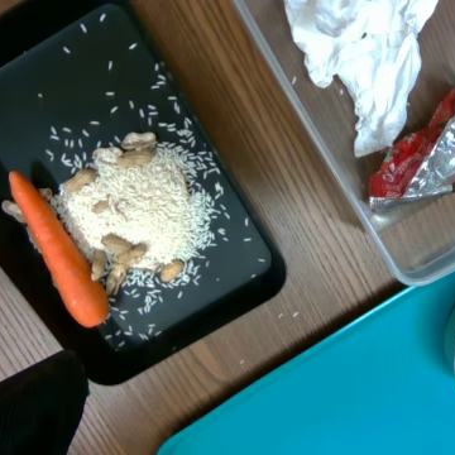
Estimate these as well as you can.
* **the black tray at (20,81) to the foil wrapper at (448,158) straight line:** 33.4 centimetres
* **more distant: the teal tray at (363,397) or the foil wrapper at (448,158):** the teal tray
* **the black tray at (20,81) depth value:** 31.5 centimetres
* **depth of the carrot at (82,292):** 32.4 centimetres
